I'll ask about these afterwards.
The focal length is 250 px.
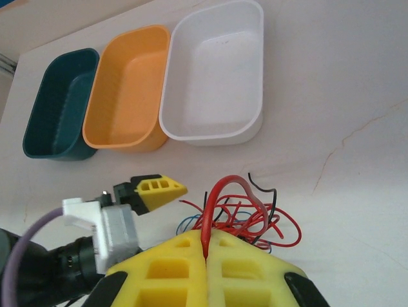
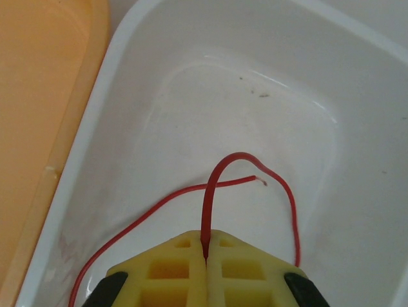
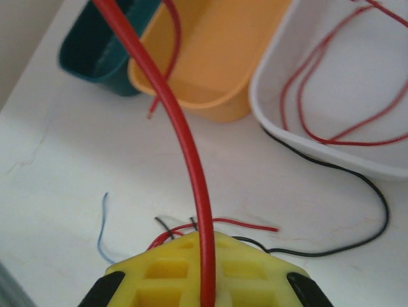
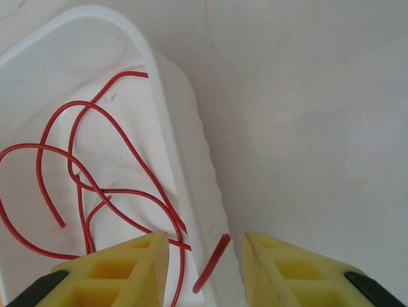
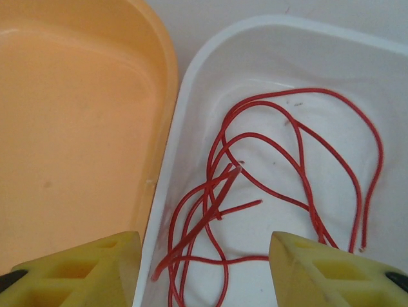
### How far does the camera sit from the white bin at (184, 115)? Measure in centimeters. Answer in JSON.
{"estimate_cm": 12.7}

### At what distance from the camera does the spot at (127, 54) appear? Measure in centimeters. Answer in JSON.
{"estimate_cm": 17.3}

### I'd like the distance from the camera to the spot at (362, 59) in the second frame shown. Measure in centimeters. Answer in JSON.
{"estimate_cm": 11.7}

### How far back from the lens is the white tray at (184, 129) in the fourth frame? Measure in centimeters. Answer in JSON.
{"estimate_cm": 12.5}

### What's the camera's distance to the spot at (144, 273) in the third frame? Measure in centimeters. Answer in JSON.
{"estimate_cm": 6.5}

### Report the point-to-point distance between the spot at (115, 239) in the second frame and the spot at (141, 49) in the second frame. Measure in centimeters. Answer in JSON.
{"estimate_cm": 11.1}

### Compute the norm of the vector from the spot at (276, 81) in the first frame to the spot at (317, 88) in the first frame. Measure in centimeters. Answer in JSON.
{"estimate_cm": 6.4}

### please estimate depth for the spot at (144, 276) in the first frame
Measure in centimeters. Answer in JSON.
{"estimate_cm": 6.2}

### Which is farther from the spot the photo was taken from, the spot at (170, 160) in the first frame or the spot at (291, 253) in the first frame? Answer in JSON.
{"estimate": "spot at (170, 160) in the first frame"}

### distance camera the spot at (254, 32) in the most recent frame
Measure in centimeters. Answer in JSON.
{"estimate_cm": 12.9}

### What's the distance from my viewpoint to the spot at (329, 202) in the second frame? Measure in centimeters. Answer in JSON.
{"estimate_cm": 17.3}

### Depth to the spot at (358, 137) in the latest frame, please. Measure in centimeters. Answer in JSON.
{"estimate_cm": 18.9}

